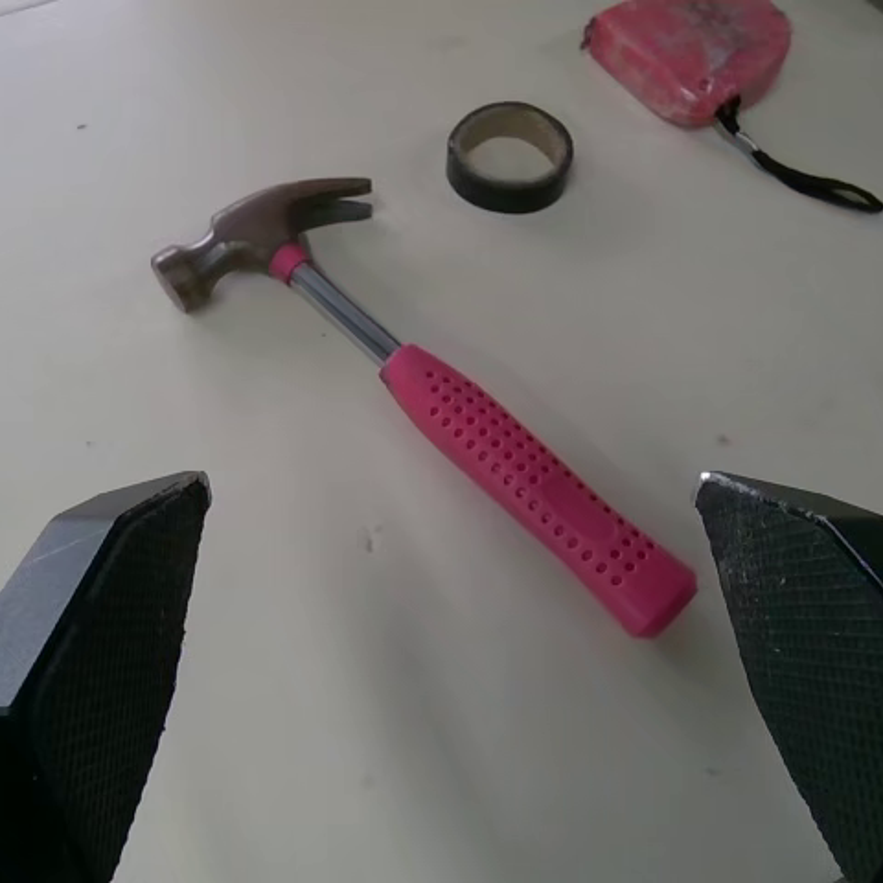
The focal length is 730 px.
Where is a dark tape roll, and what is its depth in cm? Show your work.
Position in the image: (519, 120)
Opposite edges: (447, 157), (573, 157)
Size in pixels = 573 - 447 = 126 px
Physical size ≈ 4.2 cm
Depth = focal length × physical size / size in pixels = 730 × 4.2 / 126 = 24.3 cm
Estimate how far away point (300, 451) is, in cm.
20.4
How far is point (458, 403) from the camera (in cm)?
19.6
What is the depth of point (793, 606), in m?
0.08
